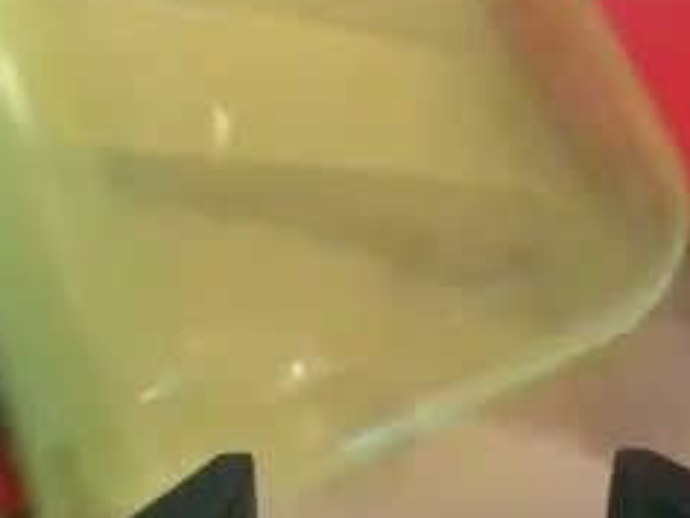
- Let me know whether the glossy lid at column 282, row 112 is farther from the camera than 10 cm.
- Yes.
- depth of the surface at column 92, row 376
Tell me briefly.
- Depth: 24.5 cm.
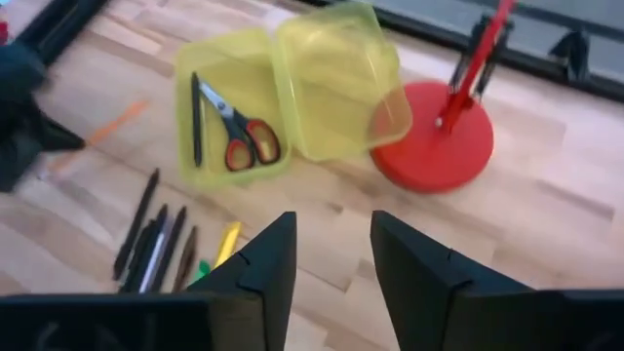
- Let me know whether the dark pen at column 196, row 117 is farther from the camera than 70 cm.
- No.
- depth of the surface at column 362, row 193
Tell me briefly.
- Depth: 39.0 cm.
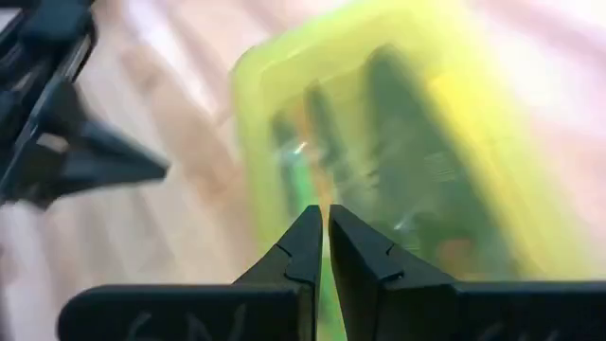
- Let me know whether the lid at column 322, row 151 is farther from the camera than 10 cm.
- Yes.
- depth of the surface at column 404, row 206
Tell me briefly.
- Depth: 18.6 cm.
